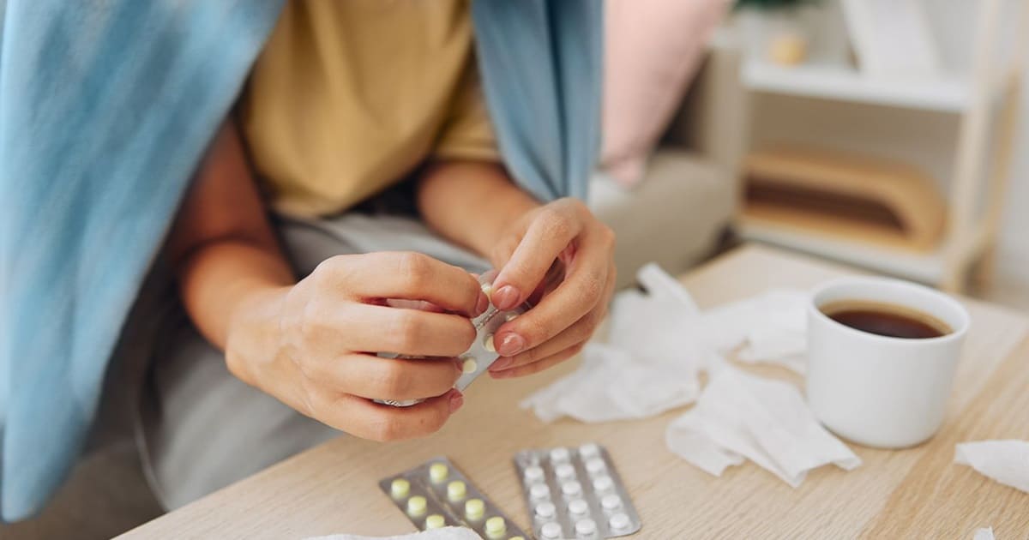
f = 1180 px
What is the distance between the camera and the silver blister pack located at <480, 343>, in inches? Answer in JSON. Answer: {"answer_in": 23.4}
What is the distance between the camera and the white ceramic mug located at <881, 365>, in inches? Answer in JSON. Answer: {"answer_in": 24.5}
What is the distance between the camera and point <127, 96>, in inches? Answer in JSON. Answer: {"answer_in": 28.0}
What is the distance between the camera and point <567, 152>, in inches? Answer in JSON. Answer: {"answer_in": 34.9}
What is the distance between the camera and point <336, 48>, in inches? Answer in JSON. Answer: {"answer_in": 32.1}
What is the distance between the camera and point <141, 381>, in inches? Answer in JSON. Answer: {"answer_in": 31.6}
